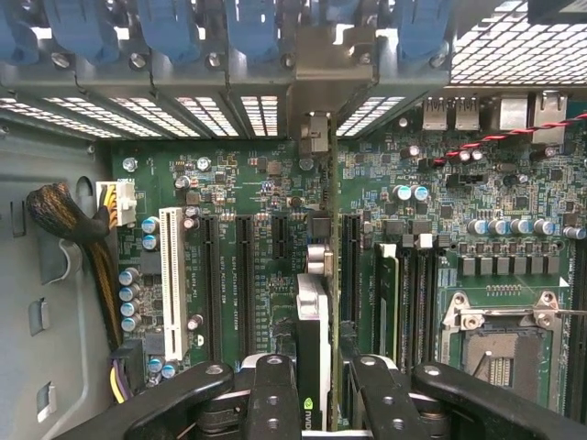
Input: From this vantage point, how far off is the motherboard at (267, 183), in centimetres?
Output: 21.0
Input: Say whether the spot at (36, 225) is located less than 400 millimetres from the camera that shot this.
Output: yep
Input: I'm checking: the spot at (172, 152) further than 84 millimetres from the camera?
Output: yep
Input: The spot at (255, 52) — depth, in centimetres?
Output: 9.1
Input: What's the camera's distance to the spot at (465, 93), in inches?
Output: 7.2
